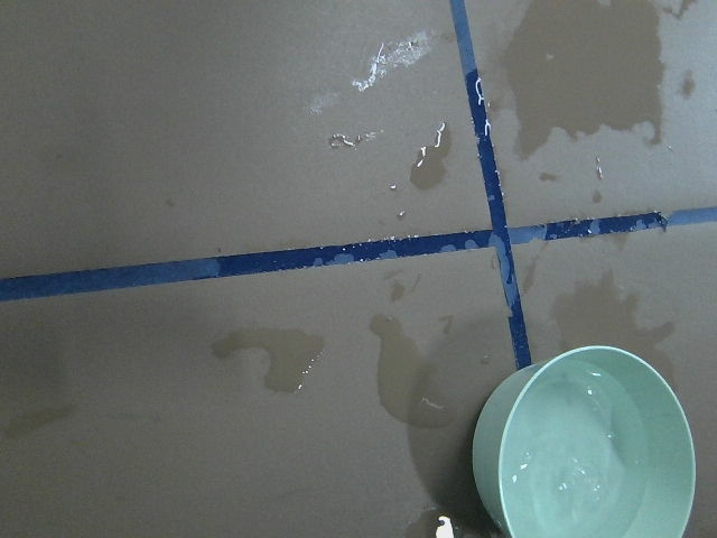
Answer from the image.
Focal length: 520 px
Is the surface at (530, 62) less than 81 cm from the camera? yep
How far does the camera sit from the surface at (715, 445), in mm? 333 mm
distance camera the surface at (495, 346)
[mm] 294 mm
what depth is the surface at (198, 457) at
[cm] 24.0 cm
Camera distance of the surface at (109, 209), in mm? 241 mm
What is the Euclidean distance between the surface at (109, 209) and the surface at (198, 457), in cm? 12.2 cm
